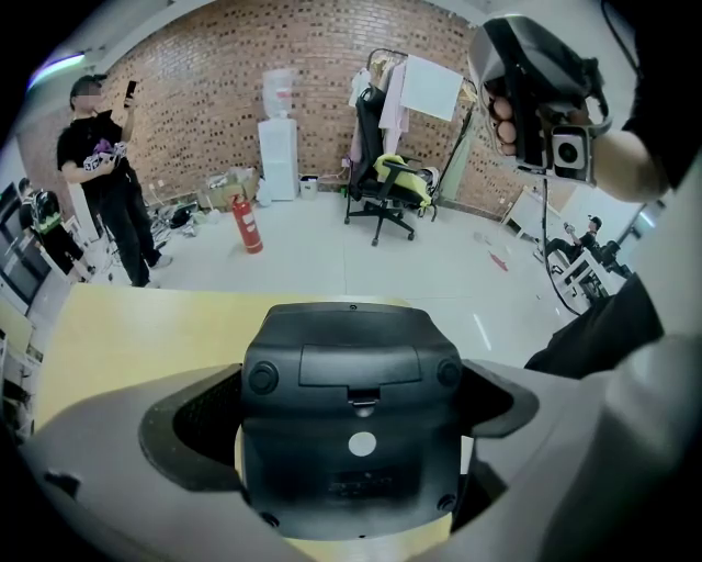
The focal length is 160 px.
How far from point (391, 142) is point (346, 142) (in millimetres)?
595

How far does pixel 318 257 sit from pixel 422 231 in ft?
3.711

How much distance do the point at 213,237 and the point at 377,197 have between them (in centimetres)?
155.2

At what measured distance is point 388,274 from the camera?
1.225m

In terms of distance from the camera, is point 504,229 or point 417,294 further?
point 504,229

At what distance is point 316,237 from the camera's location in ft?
4.584

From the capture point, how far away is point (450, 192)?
5.645 feet

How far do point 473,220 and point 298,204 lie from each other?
236.8 centimetres

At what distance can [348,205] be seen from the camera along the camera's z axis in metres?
1.555

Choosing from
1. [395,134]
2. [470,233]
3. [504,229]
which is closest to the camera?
[395,134]

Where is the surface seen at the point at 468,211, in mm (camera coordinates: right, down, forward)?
(1712, -1090, 2104)

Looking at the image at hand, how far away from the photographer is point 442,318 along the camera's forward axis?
104.3cm

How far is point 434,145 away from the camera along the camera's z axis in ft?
5.078

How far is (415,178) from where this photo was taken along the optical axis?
1.026 m

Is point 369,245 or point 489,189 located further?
point 489,189

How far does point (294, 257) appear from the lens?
123.5 cm

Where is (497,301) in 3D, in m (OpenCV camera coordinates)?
(1.234, 0.157, 1.180)
